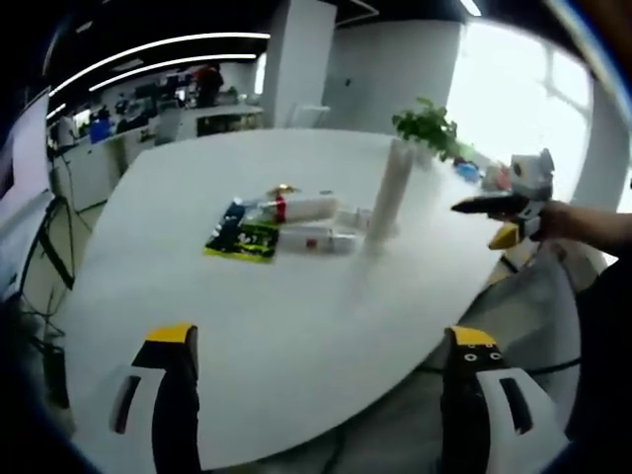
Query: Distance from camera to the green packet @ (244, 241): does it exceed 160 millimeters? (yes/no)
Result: yes
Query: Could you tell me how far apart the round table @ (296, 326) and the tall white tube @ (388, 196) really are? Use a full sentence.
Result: In the real scene, the round table @ (296, 326) and the tall white tube @ (388, 196) are separated by 213 millimeters, point to point.
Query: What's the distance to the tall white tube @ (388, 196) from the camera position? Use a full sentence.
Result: The scene depth at the tall white tube @ (388, 196) is 286 millimeters.
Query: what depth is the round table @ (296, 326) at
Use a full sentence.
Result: As far as I can tell, the round table @ (296, 326) is 231 millimeters from the camera.
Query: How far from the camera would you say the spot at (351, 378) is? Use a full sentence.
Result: The range from the camera to the spot at (351, 378) is 186 millimeters.
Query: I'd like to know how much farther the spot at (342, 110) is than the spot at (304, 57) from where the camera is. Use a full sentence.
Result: From the viewpoint, the spot at (342, 110) is farther than the spot at (304, 57) by approximately 1014 millimeters.
